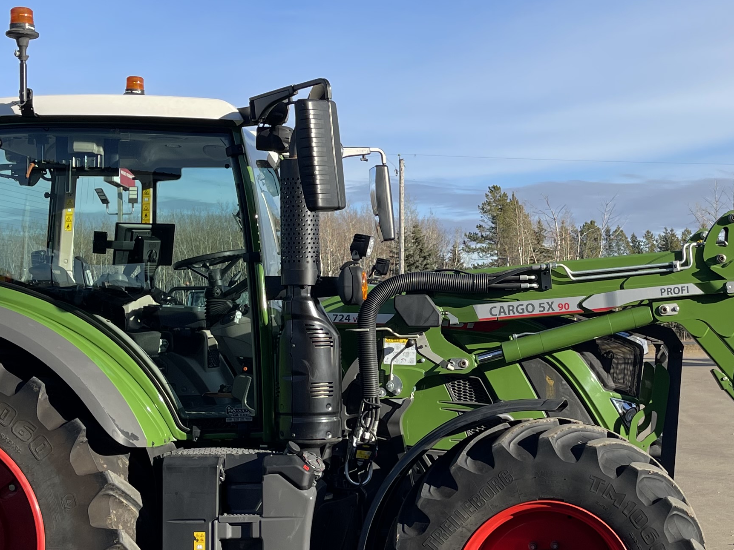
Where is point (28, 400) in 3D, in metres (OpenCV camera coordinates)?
(-1.27, 0.48, 4.44)

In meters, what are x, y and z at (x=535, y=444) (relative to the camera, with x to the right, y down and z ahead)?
(0.66, 0.66, 4.30)

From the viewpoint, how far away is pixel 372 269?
571cm

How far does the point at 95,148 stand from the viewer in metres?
5.14

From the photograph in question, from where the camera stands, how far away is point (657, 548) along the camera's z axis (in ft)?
13.6

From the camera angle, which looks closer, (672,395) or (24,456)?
(24,456)

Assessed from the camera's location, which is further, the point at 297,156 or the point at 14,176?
the point at 14,176

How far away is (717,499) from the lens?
9.52m

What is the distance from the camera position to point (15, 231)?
5.19m

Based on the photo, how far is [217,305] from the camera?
502 cm

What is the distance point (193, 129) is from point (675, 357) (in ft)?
7.95

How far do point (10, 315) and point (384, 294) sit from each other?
146 cm

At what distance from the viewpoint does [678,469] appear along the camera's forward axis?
37.8 ft

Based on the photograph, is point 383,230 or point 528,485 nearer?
point 528,485

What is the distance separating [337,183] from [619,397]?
1850mm

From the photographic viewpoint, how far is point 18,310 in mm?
4840

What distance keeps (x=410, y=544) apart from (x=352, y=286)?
1.25 metres

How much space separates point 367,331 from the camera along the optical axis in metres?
4.65

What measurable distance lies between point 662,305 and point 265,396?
1.77 meters

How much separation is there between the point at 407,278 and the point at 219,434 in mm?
1061

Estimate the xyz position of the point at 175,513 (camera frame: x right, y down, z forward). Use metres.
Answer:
(-0.74, 0.94, 4.49)
